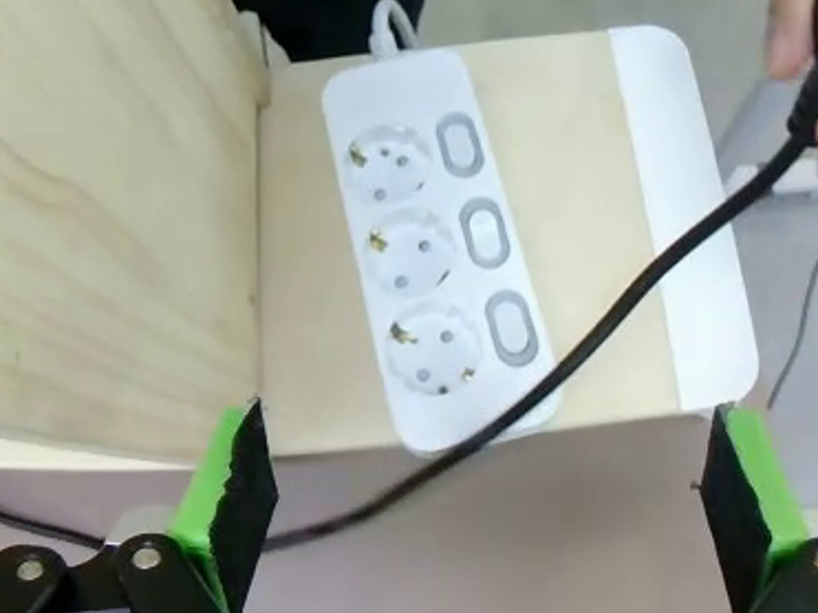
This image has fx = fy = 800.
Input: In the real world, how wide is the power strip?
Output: The power strip: about 68mm.
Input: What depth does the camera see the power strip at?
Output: Its depth is about 332mm.
